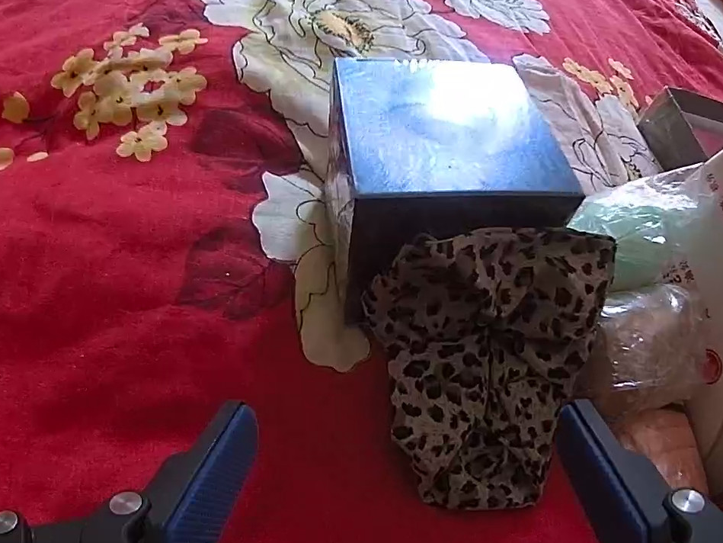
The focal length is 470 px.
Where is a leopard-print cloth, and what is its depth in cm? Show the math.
Location: (484, 320)
Edge pixels: (381, 341), (573, 381)
Span in the image = √((573 - 381)² + (381 - 341)²) = 196 px
True span ≈ 6.9 cm
Depth = focal length × true span / span in the image = 470 × 6.9 / 196 = 16.5 cm
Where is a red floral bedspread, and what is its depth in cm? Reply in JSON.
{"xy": [74, 248], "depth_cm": 14.4}
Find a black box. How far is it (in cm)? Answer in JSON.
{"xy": [443, 148], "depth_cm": 13.8}
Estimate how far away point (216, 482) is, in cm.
8.7
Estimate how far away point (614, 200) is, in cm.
17.9
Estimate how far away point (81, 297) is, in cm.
13.9
